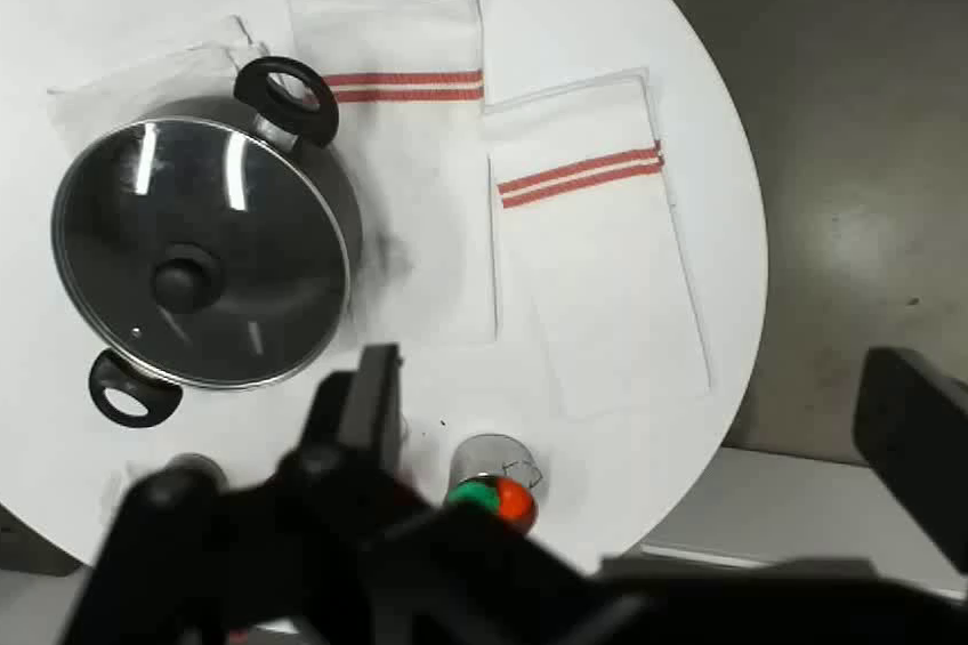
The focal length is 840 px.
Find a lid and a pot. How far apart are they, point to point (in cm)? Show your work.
Lid: at (238, 219), depth ≈ 65.3 cm
Pot: at (337, 192), depth ≈ 68.6 cm
Gap in the image plane ≈ 7.6 cm
Depth gap = 68.6 − 65.3 = 3.3 cm
Distance = √(gap in the image plane² + depth gap²) = √(7.6² + 3.3²) = 8.3 cm
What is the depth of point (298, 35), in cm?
69.1
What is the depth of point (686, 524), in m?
1.566
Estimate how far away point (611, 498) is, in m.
0.900
